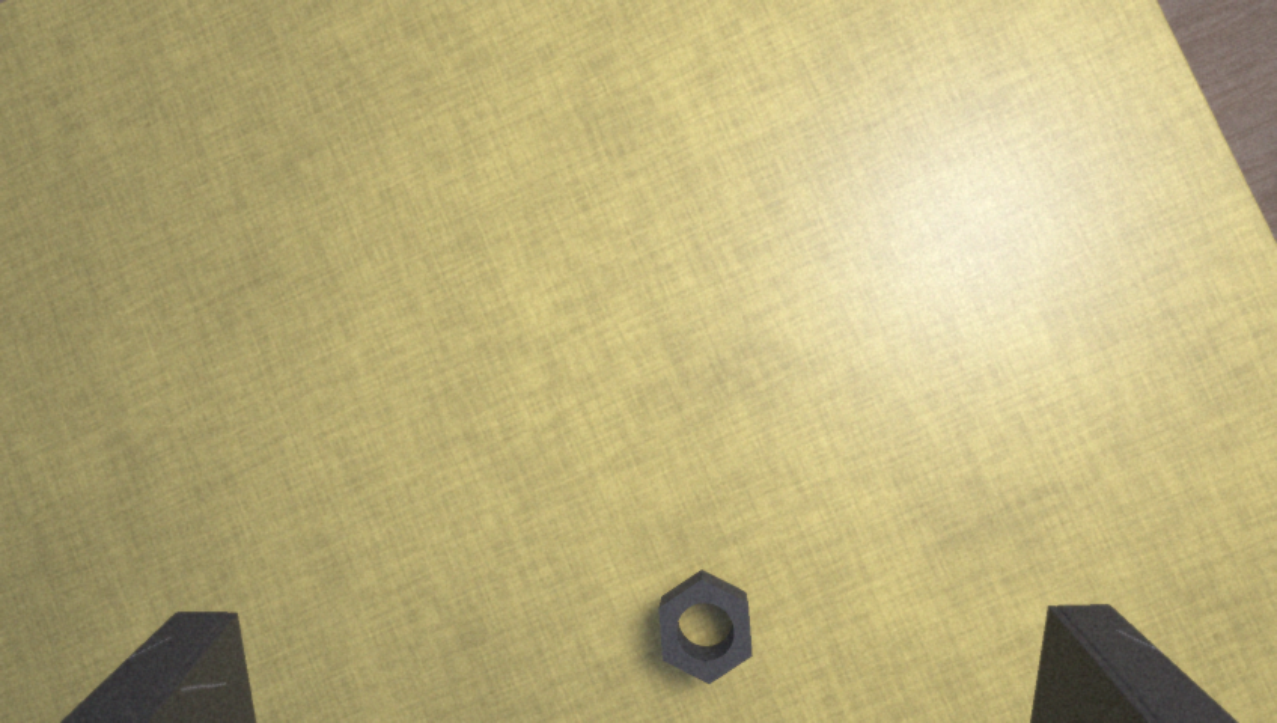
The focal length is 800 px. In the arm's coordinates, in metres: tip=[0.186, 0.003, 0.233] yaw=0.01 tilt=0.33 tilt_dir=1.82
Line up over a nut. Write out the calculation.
Nut: pixel (696, 654)
Where the gripper would land: (686, 485)
Offset right in the picture ≈ 0.003 m
Offset up in the picture ≈ -0.060 m
Picture right, in the arm's axes = (cos(yaw), sin(yaw)) = (cos(0.01), sin(0.01)) = (1.000, 0.010)
Picture up, in the arm's axes = (-sin(yaw), cos(yaw)) = (-0.010, 1.000)
Move = offset right × picture right + offset up × picture up = 0.003 × (1.000, 0.010) + (-0.060) × (-0.010, 1.000) = (0.004, -0.060) m
New position = tip + move = (0.186, 0.003) + (0.004, -0.060) = (0.190, -0.057) m
Length of the move = √(0.004² + (-0.060)²) = 0.060 m
Already lined up (within 0.02 m)? 0.060 ≥ 0.02, so no
